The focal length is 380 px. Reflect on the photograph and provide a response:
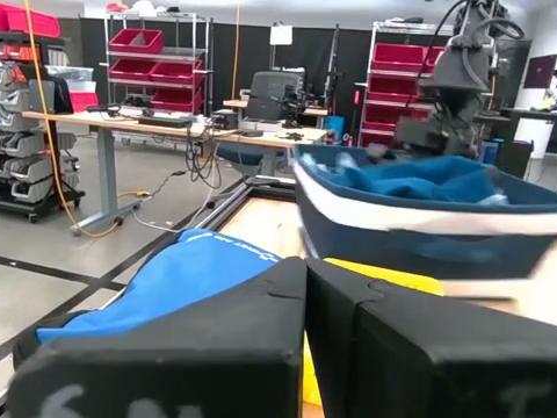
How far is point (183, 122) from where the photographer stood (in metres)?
2.164

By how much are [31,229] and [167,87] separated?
8.846 feet

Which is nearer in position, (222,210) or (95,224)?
(222,210)

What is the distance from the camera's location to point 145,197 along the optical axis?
10.504 feet

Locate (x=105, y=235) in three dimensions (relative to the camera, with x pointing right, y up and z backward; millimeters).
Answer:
(-1163, -175, -2480)

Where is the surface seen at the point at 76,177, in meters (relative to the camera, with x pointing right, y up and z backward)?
(-1.665, 0.262, -3.034)

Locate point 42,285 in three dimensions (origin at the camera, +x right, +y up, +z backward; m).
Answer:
(-1.193, -0.384, -1.851)

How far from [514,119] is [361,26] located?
6.758 ft

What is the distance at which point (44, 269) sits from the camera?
78.63 inches

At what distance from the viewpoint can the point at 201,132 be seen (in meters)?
1.984

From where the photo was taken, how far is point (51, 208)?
2733 mm

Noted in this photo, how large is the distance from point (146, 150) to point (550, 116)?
4.366 m

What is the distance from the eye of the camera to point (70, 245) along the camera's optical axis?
7.513 ft

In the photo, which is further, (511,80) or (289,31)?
(289,31)

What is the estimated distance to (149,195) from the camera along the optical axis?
324.0cm

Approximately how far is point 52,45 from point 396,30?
3.453 meters

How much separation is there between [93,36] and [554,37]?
5.298 m

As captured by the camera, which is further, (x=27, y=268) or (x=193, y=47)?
(x=193, y=47)

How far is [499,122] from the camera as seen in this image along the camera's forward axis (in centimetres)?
340.6

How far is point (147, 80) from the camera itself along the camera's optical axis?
4543 mm

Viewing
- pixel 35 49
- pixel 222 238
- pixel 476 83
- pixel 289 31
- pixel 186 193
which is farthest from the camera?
pixel 289 31

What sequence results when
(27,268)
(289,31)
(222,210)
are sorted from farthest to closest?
(289,31), (27,268), (222,210)

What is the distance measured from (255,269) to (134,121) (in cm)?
206.5
